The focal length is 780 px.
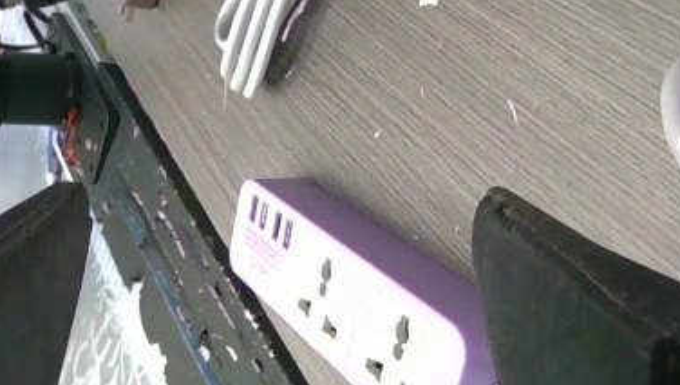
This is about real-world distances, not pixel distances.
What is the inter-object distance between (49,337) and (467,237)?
19.8cm

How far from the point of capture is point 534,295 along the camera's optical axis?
0.378 feet

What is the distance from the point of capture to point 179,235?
0.51m

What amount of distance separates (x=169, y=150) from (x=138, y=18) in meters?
0.11

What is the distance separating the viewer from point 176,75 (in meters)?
0.51

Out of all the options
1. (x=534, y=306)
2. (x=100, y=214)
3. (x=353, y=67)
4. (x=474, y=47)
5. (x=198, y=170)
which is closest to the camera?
(x=534, y=306)

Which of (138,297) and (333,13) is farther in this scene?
(138,297)

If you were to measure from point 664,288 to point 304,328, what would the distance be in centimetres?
24.9

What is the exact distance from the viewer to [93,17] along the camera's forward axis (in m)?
0.65

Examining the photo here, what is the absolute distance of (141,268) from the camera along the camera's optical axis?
21.68 inches

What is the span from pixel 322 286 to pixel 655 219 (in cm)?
13.6

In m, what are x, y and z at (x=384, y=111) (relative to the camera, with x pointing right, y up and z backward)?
(0.019, 0.036, -0.339)

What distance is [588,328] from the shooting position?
0.10m

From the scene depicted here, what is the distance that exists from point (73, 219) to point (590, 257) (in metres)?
0.09

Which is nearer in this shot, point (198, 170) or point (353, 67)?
point (353, 67)

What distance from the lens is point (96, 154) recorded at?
0.62 meters

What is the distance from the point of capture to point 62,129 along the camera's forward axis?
673 mm

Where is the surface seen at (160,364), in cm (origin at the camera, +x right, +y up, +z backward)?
(-11.9, -11.2, -52.2)

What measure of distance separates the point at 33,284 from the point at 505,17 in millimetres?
211

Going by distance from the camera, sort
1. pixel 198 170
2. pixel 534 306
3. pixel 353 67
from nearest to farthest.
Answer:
pixel 534 306, pixel 353 67, pixel 198 170

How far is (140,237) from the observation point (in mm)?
552

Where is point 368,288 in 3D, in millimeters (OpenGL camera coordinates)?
(10, -35, -302)

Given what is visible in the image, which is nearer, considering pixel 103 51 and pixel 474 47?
pixel 474 47
